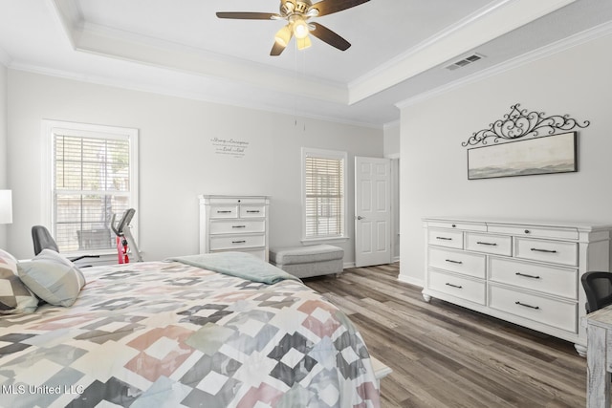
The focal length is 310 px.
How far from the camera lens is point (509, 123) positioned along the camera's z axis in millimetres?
3457

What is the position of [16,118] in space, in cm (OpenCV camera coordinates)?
(-317, -93, 341)

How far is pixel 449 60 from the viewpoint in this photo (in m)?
3.32

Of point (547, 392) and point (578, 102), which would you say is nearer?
point (547, 392)

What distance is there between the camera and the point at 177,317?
1.33m

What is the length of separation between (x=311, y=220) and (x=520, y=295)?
3.22 meters

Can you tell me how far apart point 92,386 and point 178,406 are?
0.28m

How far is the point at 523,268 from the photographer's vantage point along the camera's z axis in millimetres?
2865

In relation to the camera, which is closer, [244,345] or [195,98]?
[244,345]

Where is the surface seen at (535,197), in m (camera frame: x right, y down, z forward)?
(2.38, -0.07, 3.22)

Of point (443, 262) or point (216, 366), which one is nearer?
point (216, 366)

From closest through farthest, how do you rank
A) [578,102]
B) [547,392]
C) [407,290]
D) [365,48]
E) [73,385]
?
[73,385] < [547,392] < [578,102] < [365,48] < [407,290]

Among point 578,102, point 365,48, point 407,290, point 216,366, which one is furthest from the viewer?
point 407,290

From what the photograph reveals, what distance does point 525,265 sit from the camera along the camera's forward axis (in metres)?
2.85

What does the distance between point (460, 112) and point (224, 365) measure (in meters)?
4.00

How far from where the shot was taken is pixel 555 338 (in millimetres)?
2742

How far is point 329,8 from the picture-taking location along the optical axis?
2.15 metres

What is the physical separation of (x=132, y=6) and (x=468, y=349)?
4160 millimetres

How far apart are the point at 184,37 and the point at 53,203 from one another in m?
2.42

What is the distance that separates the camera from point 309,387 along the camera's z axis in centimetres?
130

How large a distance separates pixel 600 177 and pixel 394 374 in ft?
8.31

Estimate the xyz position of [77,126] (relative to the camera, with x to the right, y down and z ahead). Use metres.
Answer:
(-2.70, -0.92, 3.69)

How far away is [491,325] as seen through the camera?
3.06m
